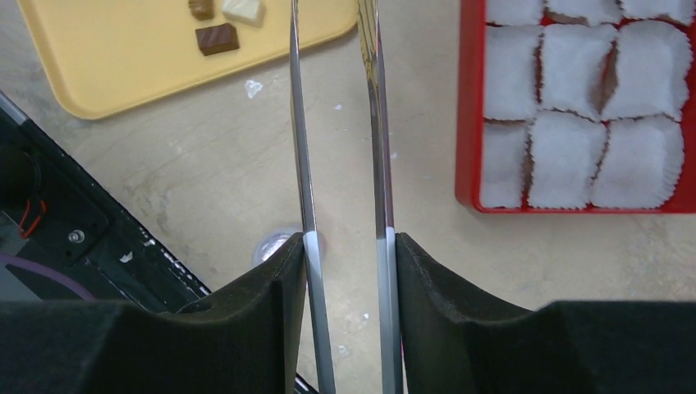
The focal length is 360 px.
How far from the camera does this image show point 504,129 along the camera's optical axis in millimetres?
332

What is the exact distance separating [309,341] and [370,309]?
72mm

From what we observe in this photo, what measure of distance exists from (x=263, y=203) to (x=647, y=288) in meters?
0.396

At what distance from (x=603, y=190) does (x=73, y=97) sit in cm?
51.6

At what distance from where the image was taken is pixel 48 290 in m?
0.365

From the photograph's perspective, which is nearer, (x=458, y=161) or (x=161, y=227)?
(x=458, y=161)

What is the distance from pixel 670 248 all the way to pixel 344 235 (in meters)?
0.325

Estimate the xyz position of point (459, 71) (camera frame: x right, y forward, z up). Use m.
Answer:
(0.099, 0.336, 0.125)

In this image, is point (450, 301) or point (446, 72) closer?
point (450, 301)

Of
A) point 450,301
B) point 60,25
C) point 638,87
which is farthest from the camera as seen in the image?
point 60,25

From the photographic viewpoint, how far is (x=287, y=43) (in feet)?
1.100

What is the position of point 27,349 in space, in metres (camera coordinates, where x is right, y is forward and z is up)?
(-0.030, 0.032, -0.013)

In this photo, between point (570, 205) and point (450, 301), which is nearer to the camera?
point (450, 301)

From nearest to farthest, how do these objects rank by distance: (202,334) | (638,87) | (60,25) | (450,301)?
(202,334) < (450,301) < (638,87) < (60,25)

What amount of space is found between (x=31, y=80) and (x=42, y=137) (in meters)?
0.056

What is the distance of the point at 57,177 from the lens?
34.8cm

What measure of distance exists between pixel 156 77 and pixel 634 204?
47.1 cm

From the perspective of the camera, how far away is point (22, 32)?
0.343m

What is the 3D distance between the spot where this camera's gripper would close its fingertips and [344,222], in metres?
0.207

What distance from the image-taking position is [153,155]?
35.3 centimetres

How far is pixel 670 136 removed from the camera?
12.76 inches

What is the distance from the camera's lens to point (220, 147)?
0.351 metres

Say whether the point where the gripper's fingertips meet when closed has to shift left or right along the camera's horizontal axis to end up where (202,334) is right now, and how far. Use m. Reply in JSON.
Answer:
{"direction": "left", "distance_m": 0.018}

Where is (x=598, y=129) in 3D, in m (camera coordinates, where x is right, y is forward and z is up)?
(0.225, 0.325, 0.068)

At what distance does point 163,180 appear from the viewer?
35.6cm

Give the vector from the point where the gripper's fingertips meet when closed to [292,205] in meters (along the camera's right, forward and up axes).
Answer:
(-0.060, 0.206, 0.012)

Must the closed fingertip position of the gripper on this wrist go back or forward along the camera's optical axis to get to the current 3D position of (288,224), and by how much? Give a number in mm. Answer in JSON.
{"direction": "forward", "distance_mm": 208}
